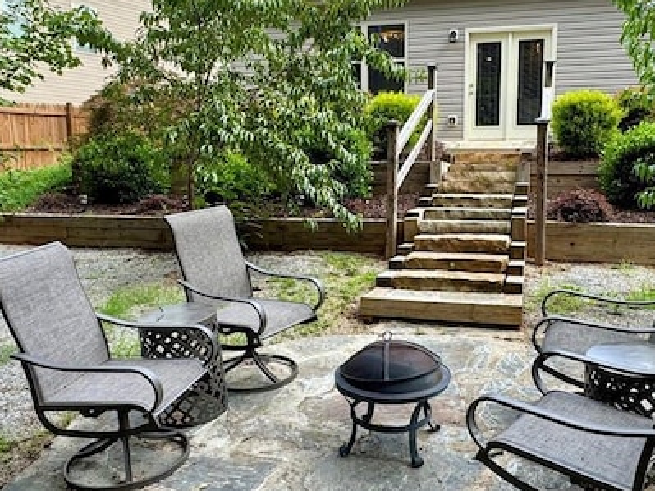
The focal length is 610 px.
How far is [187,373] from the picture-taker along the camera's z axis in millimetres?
2892

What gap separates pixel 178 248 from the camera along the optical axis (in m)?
3.93

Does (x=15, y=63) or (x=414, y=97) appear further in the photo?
(x=414, y=97)

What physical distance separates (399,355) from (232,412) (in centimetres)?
105

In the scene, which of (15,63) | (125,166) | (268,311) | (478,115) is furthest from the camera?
(478,115)

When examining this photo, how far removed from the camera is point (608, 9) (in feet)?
34.3

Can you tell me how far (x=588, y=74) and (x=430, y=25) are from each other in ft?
9.94

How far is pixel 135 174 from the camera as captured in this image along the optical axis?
9.34 m

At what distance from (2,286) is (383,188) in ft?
21.2

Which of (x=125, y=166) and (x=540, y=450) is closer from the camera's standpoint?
(x=540, y=450)

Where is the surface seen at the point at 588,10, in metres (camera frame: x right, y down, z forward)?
(4.58, -4.11, 10.57)

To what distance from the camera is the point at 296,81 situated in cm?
642

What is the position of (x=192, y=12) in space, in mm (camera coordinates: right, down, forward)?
(-1245, -2179, 5989)

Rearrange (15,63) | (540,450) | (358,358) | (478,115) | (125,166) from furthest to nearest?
1. (478,115)
2. (125,166)
3. (15,63)
4. (358,358)
5. (540,450)

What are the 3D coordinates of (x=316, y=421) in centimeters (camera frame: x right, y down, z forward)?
(-6, 92, 318)

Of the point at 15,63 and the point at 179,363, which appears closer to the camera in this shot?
the point at 179,363

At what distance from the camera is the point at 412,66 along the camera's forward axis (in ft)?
38.6

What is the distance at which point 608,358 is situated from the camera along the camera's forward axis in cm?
247

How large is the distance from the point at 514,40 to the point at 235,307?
912 centimetres

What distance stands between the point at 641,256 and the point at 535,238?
1.20 m

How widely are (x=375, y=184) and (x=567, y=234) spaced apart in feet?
9.40

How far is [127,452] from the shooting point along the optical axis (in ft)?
8.71

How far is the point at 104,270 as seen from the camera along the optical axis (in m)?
7.15
